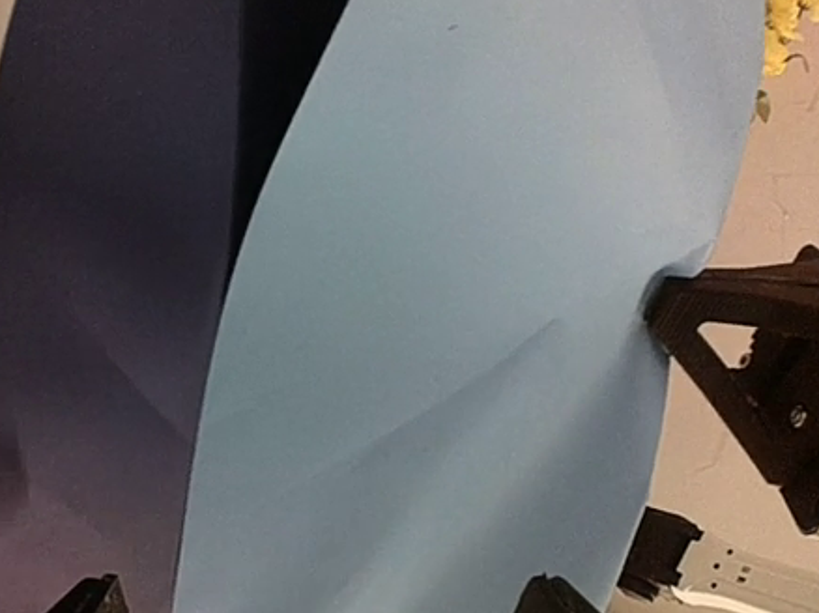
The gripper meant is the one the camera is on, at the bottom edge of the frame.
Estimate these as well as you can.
What's the spacing between the jaw tips and the light blue paper near <431, 421>? Answer in a sentence.
Answer: The gap between the jaw tips and the light blue paper near <431, 421> is about 79 millimetres.
